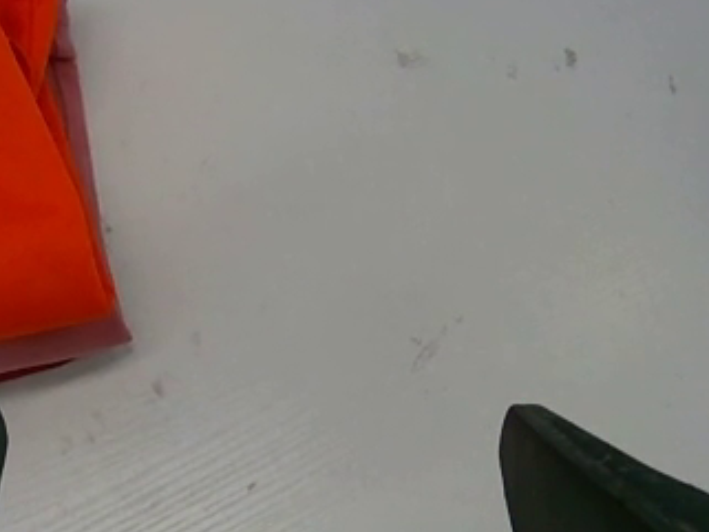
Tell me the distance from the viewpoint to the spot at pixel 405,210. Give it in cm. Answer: 45.1 cm
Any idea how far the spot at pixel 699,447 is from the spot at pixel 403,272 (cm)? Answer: 16.5 cm
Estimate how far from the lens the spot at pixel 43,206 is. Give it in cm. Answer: 32.6 cm
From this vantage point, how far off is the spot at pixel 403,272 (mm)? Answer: 437 mm
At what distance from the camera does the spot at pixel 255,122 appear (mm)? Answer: 458 mm
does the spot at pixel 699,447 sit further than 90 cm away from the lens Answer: No
